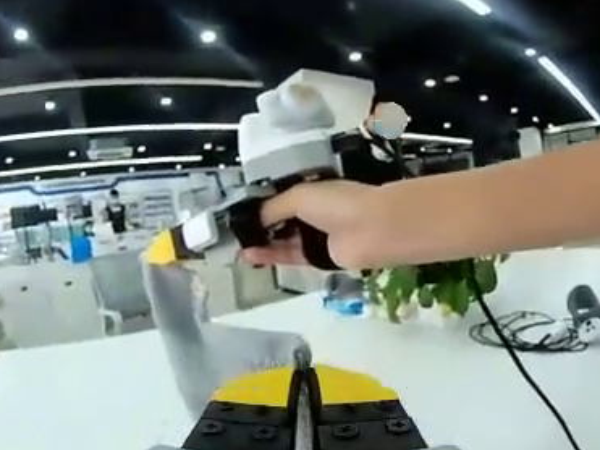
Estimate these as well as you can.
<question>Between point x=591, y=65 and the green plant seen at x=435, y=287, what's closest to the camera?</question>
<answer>The green plant seen at x=435, y=287</answer>
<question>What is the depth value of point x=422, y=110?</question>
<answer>4.86 m</answer>
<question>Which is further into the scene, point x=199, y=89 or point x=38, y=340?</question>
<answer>Point x=199, y=89</answer>
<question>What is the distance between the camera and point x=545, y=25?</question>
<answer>2.63 m</answer>
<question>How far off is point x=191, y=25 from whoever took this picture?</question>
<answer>2.77 m</answer>
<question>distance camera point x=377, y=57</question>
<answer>3.66 m</answer>
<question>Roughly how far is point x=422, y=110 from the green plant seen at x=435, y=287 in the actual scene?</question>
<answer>4.76 m</answer>
